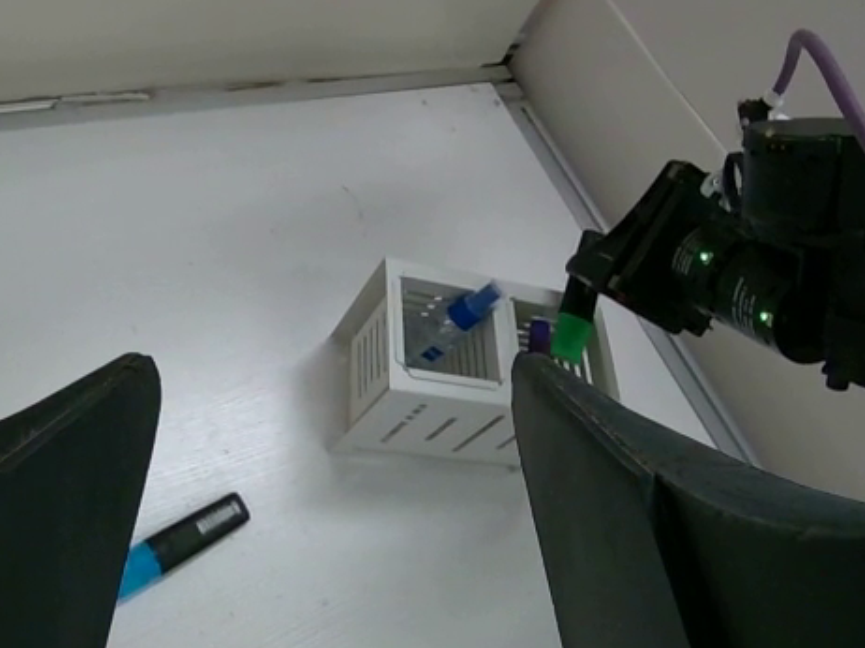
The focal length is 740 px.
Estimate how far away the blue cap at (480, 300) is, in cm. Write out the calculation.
Real size ≈ 4.0 cm
Edge pixels: (454, 321), (498, 288)
Size in the image = √((498 − 454)² + (321 − 288)²) = 55 px
Distance = focal length × real size ÷ size in the image = 740 × 4.0 ÷ 55 = 53.8 cm
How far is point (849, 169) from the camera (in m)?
0.33
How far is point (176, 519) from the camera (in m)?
0.52
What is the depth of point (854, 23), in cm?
61.6
